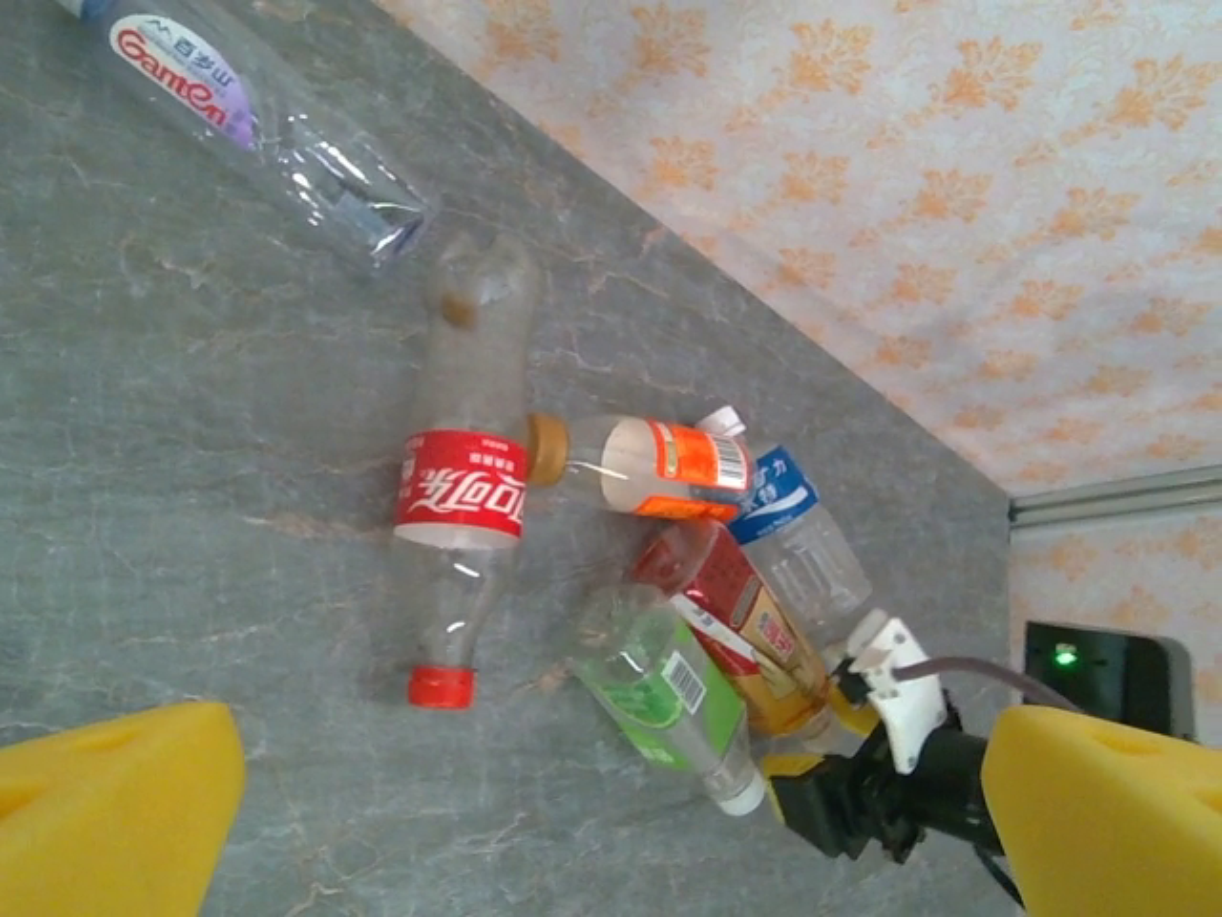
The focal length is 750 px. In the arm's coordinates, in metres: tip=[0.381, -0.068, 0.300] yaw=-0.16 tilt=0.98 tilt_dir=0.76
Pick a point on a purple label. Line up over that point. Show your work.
Purple label: at (241, 109)
Going straight down, the gripper lands at: (153, 694)
Error right in the picture ~ -0.008 m (measured in the arm's xy plane; from this camera angle, the point appears right of the landing spot)
Error up in the picture ~ 0.247 m
Picture right, in the arm's axes = (cos(yaw), sin(yaw)) = (cos(-0.16), sin(-0.16)) = (0.987, -0.159)
Picture up, in the arm's axes = (-sin(yaw), cos(yaw)) = (0.159, 0.987)
Move = error right * picture right + error up * picture up = -0.008 * (0.987, -0.159) + 0.247 * (0.159, 0.987) = (0.031, 0.245) m
Target = tip + move = (0.381, -0.068) + (0.031, 0.245) = (0.412, 0.177) m
Length of the move = sqrt(0.031**2 + 0.245**2) = 0.247 m
Already lined up (within 0.02 m)? 0.247 >= 0.02, so no
